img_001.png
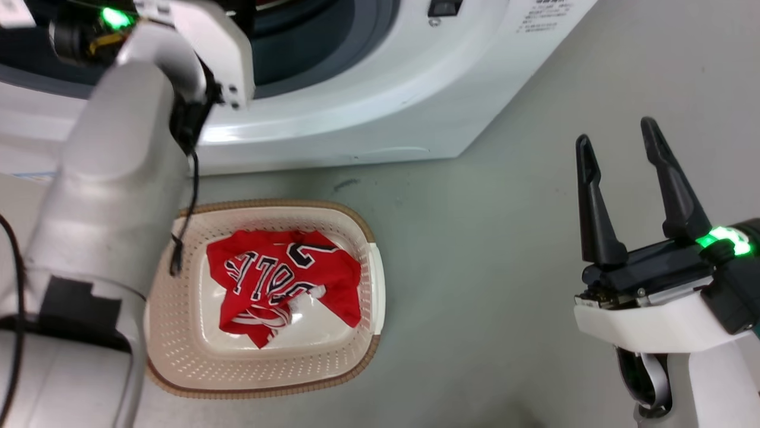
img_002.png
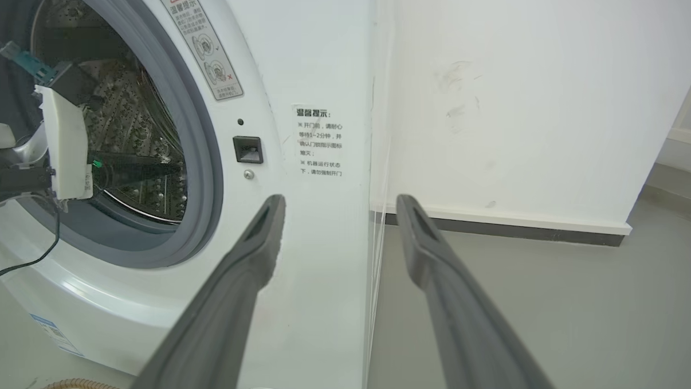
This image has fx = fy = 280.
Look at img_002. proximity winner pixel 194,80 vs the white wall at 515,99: Pixel 194,80
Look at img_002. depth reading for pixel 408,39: 26.8 inches
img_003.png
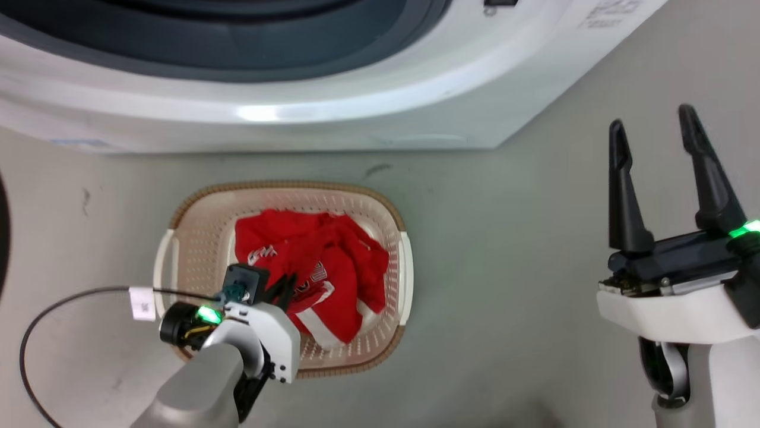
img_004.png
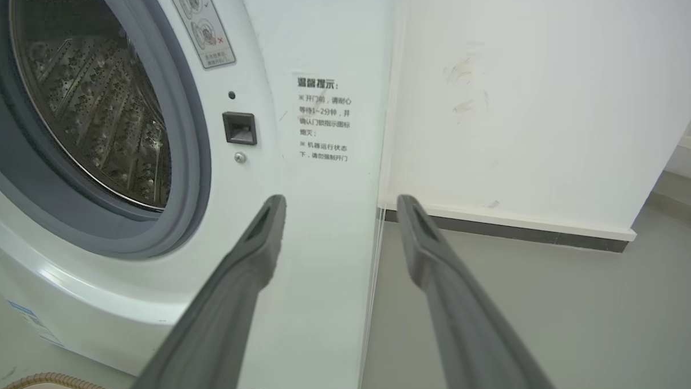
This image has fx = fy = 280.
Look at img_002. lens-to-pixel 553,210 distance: 31.3 inches
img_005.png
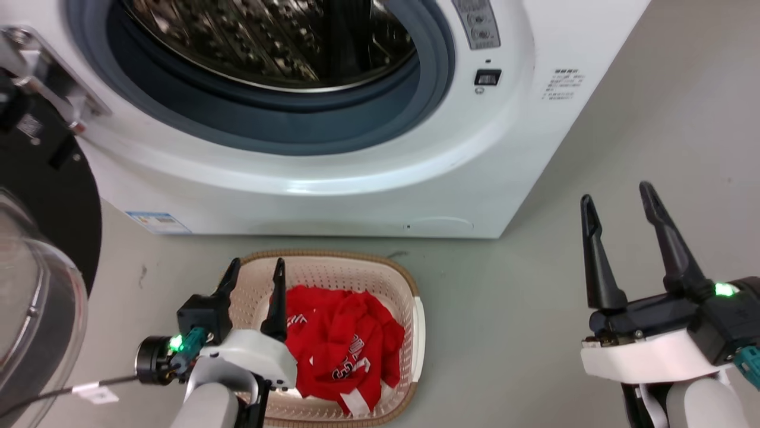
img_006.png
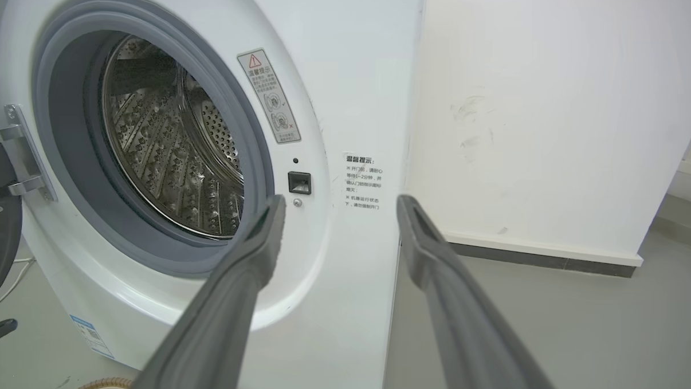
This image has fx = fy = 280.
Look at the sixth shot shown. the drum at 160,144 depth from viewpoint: 25.3 inches
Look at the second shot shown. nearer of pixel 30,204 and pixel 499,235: Pixel 30,204
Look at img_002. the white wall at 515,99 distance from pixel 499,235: 15.8 inches
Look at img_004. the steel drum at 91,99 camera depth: 19.9 inches
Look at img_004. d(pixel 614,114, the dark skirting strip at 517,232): 14.5 inches
